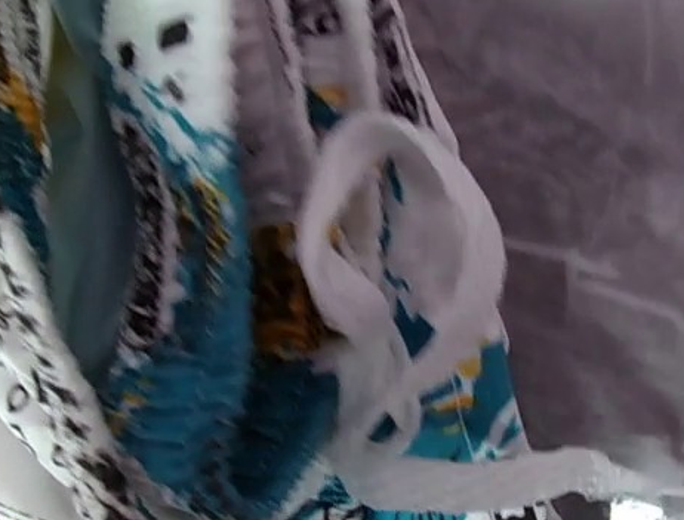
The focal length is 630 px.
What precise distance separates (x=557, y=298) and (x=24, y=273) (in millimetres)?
86

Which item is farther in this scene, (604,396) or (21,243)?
(604,396)

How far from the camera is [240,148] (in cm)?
8.4

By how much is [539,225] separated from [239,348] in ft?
0.18

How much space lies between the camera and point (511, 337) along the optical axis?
110 millimetres

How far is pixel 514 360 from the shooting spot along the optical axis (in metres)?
0.11

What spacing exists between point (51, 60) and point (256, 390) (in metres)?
0.06

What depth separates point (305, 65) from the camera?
0.09 meters

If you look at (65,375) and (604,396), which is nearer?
(65,375)

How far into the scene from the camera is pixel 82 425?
0.08m

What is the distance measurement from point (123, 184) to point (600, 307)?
0.08m

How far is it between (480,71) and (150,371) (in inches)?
2.92

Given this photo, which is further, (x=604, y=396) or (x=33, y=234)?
(x=604, y=396)

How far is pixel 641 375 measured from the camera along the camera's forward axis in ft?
0.33

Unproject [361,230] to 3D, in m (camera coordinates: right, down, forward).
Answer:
(0.003, -0.004, 0.094)

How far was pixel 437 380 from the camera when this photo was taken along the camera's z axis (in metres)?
0.09

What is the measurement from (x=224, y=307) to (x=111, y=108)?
0.131ft

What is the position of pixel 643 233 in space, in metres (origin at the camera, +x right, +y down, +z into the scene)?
(0.050, -0.005, 0.096)

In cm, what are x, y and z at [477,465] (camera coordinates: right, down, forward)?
(2.0, 3.1, 8.9)

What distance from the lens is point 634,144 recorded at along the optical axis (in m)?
0.09

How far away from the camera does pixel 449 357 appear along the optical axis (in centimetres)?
8.8
